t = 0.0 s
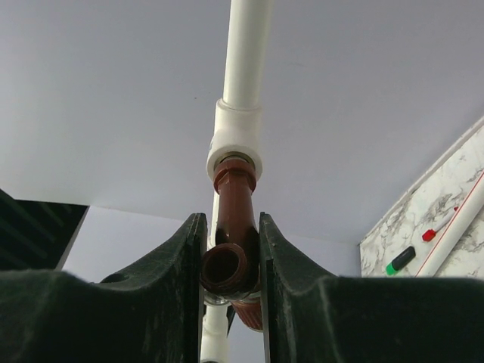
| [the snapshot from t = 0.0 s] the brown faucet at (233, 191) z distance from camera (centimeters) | 16.1 |
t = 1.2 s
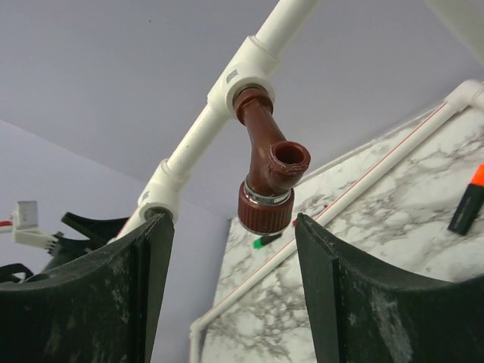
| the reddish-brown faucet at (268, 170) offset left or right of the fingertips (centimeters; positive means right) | +1.8 |
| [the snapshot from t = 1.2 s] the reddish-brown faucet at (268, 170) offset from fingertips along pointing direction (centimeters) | 1.7 |
